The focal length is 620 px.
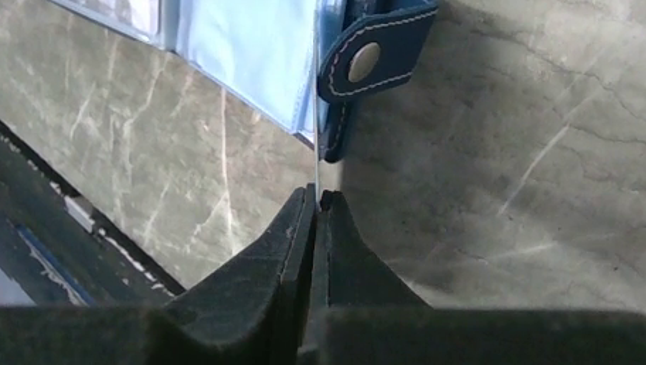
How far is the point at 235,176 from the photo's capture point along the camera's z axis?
234 millimetres

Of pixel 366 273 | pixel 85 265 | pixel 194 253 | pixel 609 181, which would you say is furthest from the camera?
pixel 85 265

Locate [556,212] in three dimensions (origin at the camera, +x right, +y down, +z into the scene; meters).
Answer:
(0.057, 0.007, 0.148)

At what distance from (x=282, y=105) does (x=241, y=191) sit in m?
0.059

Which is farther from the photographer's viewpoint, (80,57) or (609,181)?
(80,57)

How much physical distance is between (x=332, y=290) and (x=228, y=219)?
0.167 metres

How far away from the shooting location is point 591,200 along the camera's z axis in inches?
5.54

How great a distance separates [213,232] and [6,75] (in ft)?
0.631

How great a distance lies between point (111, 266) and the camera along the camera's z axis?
1.113 ft

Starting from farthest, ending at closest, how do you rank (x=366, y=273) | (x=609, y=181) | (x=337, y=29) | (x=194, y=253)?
(x=194, y=253)
(x=337, y=29)
(x=609, y=181)
(x=366, y=273)

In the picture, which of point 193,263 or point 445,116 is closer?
point 445,116

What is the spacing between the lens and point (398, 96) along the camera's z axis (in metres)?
0.169

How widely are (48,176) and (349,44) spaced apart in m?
0.281

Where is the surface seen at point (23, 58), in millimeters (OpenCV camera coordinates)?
(-164, -68, 335)

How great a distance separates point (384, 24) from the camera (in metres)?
0.140

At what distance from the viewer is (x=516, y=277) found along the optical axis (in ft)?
0.535

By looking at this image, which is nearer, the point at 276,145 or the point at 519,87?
the point at 519,87

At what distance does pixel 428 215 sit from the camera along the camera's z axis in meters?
0.176

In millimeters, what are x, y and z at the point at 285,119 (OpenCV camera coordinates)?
(-11, -19, 186)

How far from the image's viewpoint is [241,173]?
231 mm

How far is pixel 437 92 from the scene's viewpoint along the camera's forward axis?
0.524ft

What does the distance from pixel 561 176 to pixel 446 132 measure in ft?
0.104

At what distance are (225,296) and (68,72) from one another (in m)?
0.256
